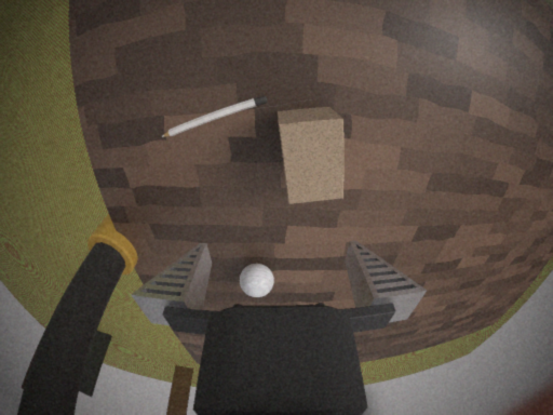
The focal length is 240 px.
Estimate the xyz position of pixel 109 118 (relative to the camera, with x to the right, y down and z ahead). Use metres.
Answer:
(-0.188, -0.100, 0.209)

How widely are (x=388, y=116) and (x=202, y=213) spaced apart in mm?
241

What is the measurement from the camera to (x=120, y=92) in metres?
0.194

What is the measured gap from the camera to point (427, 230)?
30.5 cm

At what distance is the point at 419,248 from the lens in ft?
1.067

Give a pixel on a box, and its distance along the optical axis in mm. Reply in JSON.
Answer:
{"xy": [312, 154], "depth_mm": 186}

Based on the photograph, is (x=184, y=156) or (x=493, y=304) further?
(x=493, y=304)

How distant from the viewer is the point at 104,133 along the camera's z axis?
8.58 inches

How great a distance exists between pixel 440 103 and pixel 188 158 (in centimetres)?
28.7

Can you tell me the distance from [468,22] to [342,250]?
0.341 meters

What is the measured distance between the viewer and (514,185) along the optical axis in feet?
0.846

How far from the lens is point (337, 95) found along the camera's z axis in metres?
0.206

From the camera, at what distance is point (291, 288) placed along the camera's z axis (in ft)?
1.206

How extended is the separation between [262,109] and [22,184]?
1868mm

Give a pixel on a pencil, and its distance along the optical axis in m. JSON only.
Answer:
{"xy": [216, 115], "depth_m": 0.210}

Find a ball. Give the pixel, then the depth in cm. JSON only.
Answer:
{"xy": [256, 280], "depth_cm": 29.6}

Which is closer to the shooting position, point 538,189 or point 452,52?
point 452,52

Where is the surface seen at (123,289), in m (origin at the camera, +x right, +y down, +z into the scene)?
(-1.166, 0.622, 1.479)

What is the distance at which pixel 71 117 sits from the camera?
0.768 meters

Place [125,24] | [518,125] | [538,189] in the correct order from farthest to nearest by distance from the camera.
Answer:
[538,189], [518,125], [125,24]
